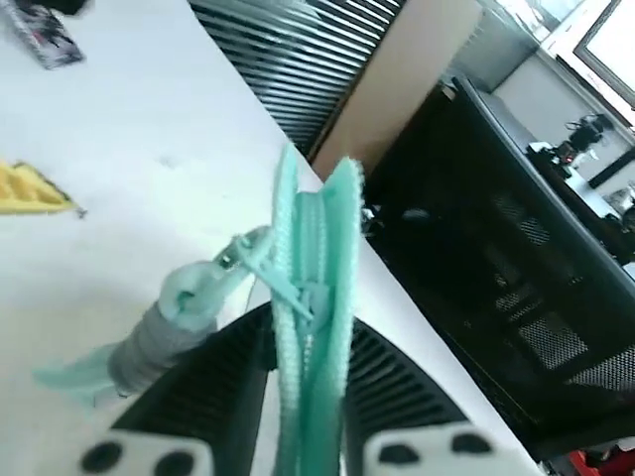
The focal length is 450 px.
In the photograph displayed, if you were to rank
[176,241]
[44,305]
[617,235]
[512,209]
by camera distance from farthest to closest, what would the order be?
[617,235] > [512,209] > [176,241] > [44,305]

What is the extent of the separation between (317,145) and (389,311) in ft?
2.35

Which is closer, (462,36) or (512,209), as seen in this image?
(512,209)

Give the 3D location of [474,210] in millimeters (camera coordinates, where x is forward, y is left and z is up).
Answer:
(552, -183, 34)

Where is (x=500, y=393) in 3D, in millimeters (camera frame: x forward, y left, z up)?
(597, -231, -207)

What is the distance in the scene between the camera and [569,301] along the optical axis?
1.588ft

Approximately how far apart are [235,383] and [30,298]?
0.831ft

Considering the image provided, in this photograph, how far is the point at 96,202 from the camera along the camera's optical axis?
36.3 cm

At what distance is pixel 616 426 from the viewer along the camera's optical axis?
497 mm

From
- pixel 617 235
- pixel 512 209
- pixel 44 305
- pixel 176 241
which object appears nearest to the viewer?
pixel 44 305

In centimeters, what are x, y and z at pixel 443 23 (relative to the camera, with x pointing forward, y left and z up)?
(108.7, -28.1, 52.0)

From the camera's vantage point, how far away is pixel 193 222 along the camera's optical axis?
0.41 m

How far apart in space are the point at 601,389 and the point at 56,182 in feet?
1.90

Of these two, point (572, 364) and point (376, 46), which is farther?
point (376, 46)

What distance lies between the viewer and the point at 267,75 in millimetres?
958

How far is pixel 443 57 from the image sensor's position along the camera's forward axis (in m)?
1.22

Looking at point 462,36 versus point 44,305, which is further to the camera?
point 462,36

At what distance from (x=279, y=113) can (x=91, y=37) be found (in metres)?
0.60

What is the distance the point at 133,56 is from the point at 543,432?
0.68 m

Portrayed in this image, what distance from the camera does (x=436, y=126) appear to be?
1.899 feet

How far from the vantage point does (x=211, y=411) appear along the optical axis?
8.8 cm

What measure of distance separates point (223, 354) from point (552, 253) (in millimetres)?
461

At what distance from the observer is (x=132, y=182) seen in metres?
0.40
